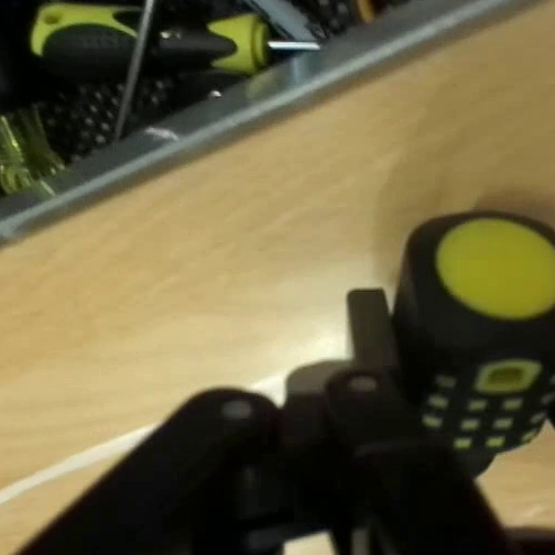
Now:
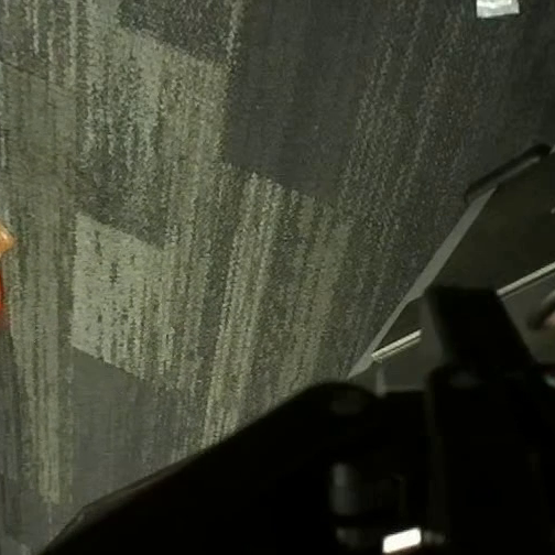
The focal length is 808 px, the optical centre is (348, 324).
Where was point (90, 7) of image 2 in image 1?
out of view
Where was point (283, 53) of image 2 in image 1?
out of view
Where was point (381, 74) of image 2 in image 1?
out of view
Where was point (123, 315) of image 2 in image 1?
out of view
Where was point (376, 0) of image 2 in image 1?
out of view
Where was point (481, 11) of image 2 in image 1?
out of view
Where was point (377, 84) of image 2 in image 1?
out of view
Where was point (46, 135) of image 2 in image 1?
out of view
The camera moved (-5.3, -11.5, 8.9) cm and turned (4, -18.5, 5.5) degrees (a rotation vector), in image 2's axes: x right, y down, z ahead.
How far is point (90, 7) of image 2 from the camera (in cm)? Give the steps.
Match in image 1: out of view, so can't triangulate
Depth by eye ~ 117.7 cm
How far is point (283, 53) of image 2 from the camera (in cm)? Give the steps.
Match in image 1: out of view, so can't triangulate
Depth by eye ~ 108.5 cm
